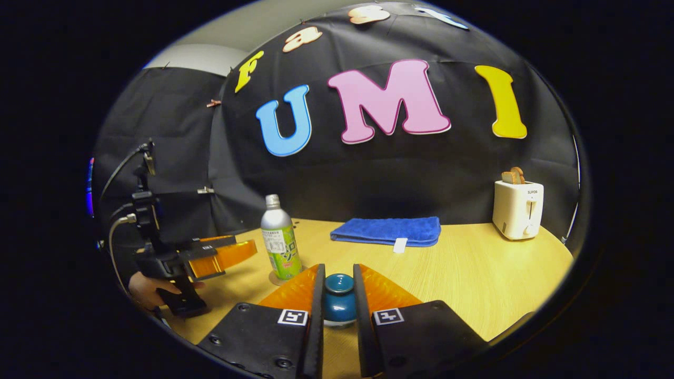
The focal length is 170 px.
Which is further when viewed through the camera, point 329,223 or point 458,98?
point 329,223

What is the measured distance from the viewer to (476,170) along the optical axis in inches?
16.07

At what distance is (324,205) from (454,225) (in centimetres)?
55.5

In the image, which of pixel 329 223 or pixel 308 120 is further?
pixel 329 223

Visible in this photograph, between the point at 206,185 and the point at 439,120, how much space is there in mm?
1505

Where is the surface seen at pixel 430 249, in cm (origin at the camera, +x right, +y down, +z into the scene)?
(24.8, 16.8, 38.7)

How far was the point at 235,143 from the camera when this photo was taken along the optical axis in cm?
100.9

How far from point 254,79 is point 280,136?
0.683 metres

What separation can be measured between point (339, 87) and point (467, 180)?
0.611 metres

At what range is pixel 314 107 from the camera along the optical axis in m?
0.634

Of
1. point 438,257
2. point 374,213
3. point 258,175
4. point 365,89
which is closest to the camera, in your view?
point 438,257

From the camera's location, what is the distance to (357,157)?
61.5 cm

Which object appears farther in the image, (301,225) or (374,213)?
(301,225)

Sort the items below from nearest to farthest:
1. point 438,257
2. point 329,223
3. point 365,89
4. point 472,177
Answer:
point 438,257 → point 472,177 → point 365,89 → point 329,223

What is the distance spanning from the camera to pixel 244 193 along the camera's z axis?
3.265ft

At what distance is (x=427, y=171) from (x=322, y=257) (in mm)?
448

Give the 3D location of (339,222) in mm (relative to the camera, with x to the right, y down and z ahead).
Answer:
(1, 145, 751)

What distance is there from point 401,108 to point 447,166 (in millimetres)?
264

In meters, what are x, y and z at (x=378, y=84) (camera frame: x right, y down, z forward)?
(0.143, -0.449, 0.476)

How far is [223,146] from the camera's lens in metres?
1.064

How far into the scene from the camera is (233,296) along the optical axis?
0.239 meters

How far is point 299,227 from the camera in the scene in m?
0.737

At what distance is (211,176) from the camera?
106.3cm
